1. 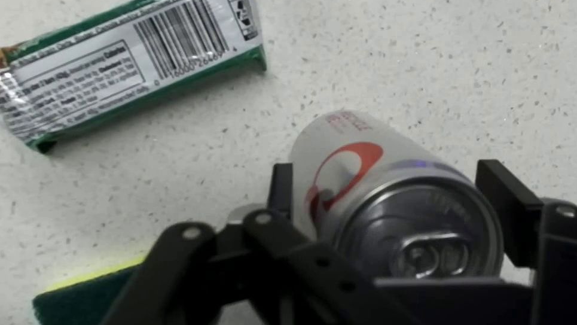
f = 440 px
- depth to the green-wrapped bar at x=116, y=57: 19.1 centimeters
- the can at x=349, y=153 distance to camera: 15.3 centimeters
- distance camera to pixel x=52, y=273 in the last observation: 23.0 centimeters
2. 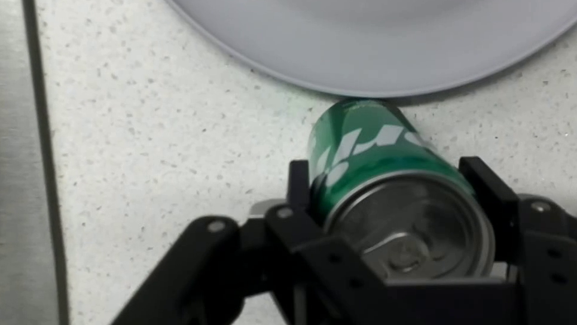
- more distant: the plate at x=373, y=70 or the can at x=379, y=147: The plate
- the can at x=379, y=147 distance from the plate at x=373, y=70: 7.4 centimeters
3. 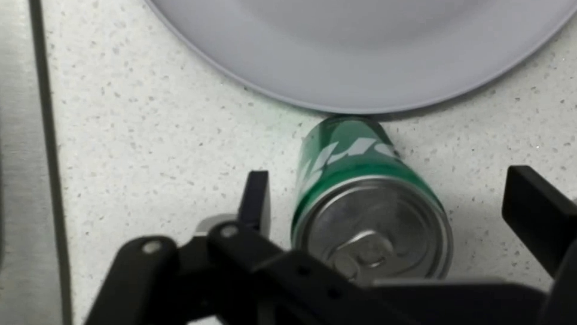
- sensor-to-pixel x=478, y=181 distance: 24.9 centimeters
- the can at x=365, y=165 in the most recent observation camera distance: 16.1 centimeters
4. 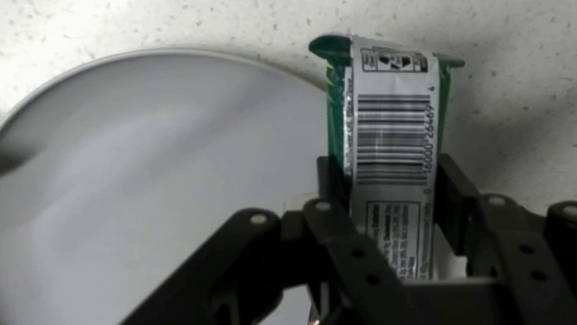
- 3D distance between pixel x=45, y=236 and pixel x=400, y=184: 21.4 centimeters
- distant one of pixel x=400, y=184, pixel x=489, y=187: Pixel x=489, y=187
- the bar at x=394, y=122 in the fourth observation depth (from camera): 15.1 centimeters
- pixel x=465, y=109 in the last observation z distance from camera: 22.4 centimeters
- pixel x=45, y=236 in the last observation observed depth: 26.4 centimeters
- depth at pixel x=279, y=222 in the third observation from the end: 12.0 centimeters
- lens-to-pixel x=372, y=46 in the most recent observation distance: 15.2 centimeters
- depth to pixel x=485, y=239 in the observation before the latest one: 25.9 centimeters
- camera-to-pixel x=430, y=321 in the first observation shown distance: 8.7 centimeters
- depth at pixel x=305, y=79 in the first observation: 21.9 centimeters
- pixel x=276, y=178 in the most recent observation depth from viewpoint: 24.0 centimeters
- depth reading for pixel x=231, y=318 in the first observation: 25.0 centimeters
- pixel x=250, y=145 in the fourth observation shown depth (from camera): 23.5 centimeters
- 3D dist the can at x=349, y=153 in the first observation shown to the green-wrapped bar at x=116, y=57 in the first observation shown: 11.2 centimeters
